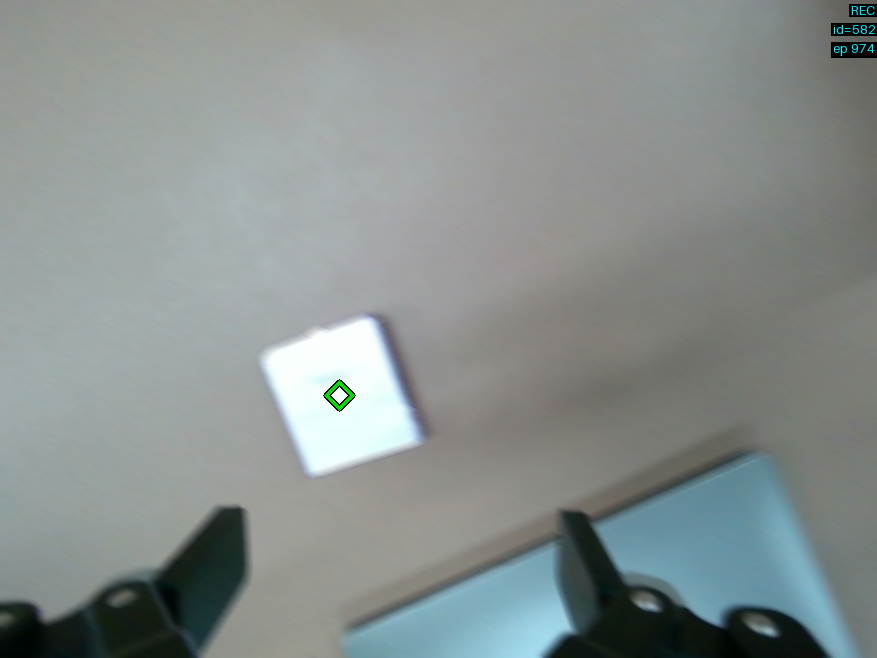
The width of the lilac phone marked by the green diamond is 0.079 m.
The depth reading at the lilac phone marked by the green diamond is 0.334 m.
